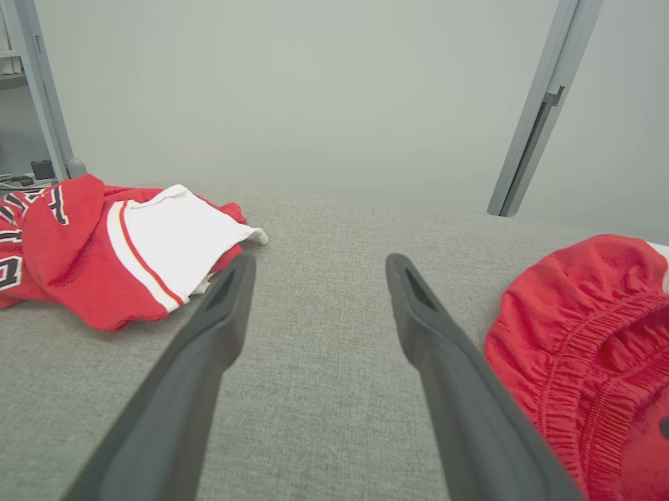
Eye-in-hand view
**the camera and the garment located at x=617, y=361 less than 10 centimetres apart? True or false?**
false

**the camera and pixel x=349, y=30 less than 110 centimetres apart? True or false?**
true

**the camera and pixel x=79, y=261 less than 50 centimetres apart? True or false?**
true

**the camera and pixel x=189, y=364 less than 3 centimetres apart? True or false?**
false

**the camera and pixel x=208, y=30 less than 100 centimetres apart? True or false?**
true

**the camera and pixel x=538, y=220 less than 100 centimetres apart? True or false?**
true

